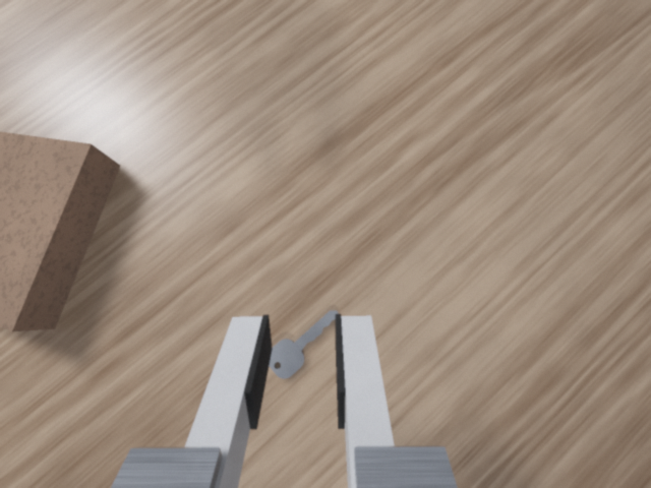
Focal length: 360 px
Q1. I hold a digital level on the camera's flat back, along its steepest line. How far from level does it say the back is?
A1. ~11°

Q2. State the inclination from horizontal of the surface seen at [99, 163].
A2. ~90°

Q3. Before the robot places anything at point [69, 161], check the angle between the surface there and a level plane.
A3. ~17°

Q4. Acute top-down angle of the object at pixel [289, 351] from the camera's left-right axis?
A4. ~41°

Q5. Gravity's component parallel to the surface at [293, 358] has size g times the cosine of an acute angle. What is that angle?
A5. ~90°

